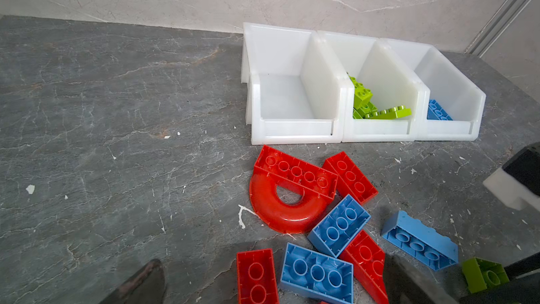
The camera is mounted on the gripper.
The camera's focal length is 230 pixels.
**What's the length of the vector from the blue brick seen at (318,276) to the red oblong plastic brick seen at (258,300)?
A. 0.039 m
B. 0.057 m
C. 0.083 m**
B. 0.057 m

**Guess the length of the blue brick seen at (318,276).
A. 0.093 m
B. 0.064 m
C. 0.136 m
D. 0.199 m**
B. 0.064 m

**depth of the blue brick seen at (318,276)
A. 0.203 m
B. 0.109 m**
A. 0.203 m

